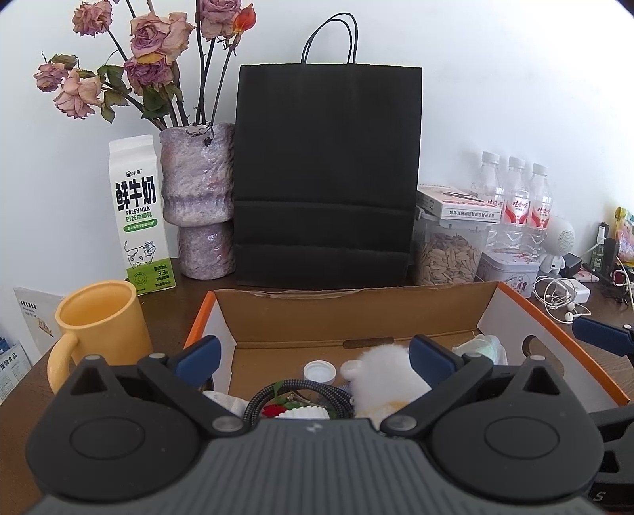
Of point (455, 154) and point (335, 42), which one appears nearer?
point (335, 42)

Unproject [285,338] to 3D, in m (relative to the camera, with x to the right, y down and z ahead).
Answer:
(-0.032, 0.078, 0.307)

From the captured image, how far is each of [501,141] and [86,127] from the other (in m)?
0.868

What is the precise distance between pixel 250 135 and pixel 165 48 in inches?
6.82

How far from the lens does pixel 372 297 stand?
29.7cm

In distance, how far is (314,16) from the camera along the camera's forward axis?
37.7 centimetres

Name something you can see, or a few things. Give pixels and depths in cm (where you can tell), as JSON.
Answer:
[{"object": "braided cable", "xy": [270, 393]}, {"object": "milk carton", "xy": [139, 214], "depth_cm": 36.1}, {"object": "yellow mug", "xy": [99, 325], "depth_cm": 20.4}, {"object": "black paper bag", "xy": [325, 178], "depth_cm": 39.1}, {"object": "seed jar", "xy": [448, 254], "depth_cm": 40.8}, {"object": "white bottle cap", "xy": [319, 372], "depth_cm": 26.4}]

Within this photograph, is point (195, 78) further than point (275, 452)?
Yes

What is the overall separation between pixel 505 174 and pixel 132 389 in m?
0.584

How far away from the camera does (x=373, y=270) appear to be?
1.407ft

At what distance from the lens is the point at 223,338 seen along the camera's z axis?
0.895 ft

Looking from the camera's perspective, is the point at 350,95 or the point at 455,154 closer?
the point at 350,95

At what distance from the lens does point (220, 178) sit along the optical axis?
400mm

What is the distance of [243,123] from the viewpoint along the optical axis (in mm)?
367

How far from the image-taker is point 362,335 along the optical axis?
317mm

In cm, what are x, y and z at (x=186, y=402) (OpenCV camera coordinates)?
(-3.3, 3.6, 6.5)

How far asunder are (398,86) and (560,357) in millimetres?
370

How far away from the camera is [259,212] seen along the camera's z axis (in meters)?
0.412
